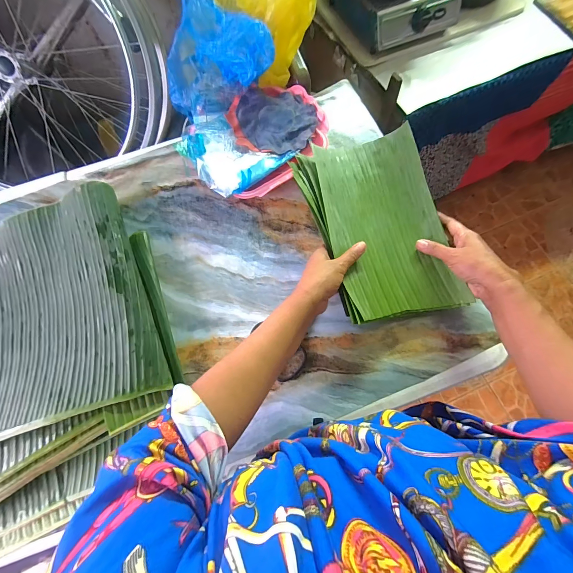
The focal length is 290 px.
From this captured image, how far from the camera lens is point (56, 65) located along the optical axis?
70.7 centimetres

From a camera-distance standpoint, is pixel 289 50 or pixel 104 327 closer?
pixel 104 327

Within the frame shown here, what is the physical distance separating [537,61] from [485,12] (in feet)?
0.757

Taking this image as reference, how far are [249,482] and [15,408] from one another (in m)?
0.374

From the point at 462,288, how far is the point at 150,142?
0.717 meters

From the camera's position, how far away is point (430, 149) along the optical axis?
100.4 centimetres

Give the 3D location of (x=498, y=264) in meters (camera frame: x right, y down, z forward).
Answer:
(0.267, -0.028, 0.371)

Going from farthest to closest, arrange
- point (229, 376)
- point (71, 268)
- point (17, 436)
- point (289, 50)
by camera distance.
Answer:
point (289, 50)
point (71, 268)
point (17, 436)
point (229, 376)

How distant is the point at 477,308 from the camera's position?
0.446 m

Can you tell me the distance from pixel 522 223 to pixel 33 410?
1.917 m

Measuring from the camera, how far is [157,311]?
0.459 m

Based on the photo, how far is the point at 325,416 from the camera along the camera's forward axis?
40.3cm

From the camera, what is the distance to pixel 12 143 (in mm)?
678

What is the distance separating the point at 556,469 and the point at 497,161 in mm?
1446

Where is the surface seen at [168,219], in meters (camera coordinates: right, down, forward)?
(-0.215, -0.122, 0.533)

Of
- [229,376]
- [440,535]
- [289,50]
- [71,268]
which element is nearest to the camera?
[440,535]

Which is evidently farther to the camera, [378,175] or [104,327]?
[378,175]

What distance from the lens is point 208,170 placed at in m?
0.495

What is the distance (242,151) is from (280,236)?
170 mm

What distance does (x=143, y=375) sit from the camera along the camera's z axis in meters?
0.394

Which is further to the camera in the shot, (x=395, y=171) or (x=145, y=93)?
(x=145, y=93)

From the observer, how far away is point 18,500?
0.381 meters

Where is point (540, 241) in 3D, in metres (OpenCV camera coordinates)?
(1.241, -0.219, 1.439)
